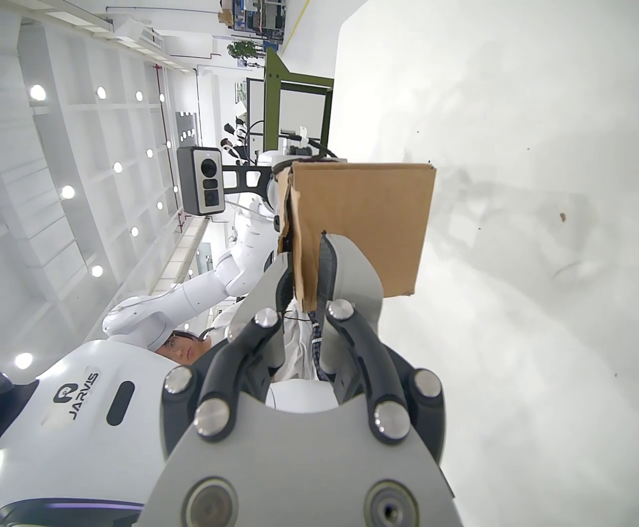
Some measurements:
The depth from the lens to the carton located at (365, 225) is 5.5 inches.
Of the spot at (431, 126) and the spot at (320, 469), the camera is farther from the spot at (431, 126).
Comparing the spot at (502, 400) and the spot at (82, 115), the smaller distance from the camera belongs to the spot at (502, 400).
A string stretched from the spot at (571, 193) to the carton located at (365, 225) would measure 6.2 inches.
